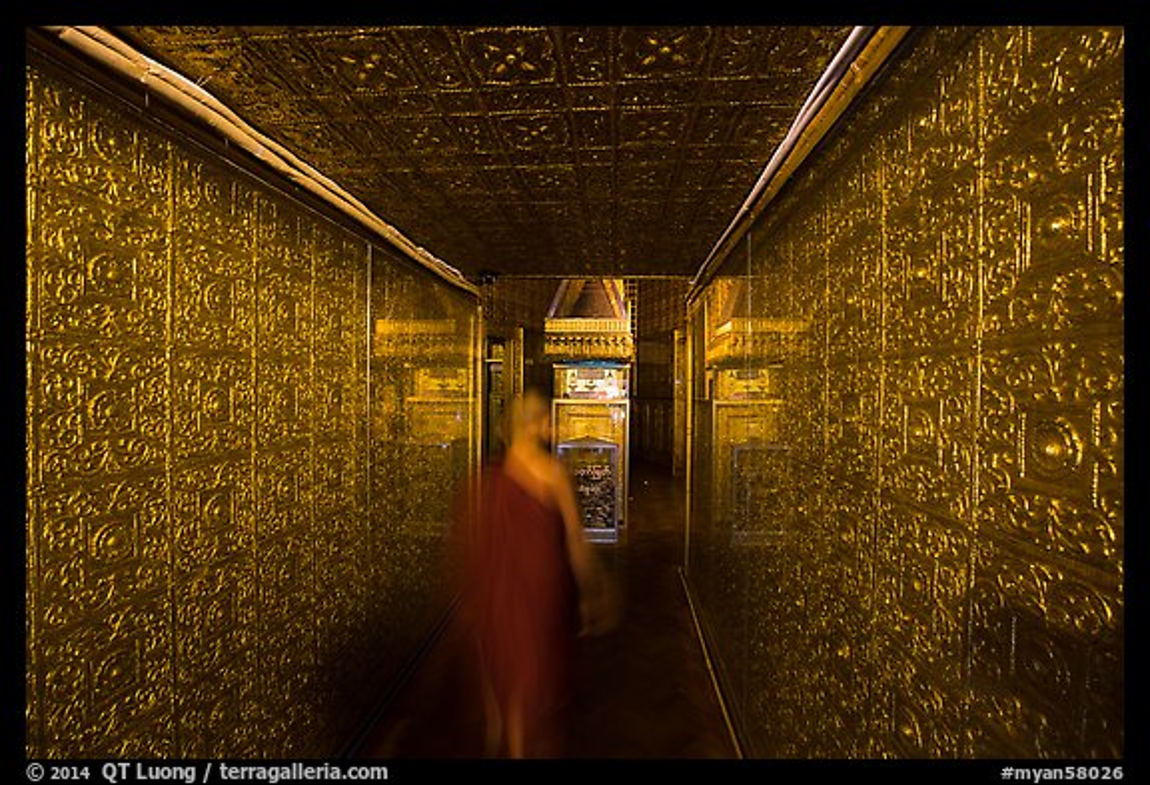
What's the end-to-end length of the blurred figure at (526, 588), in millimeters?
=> About 1511 millimeters
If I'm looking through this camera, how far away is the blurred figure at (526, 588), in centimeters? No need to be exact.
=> About 263 centimeters
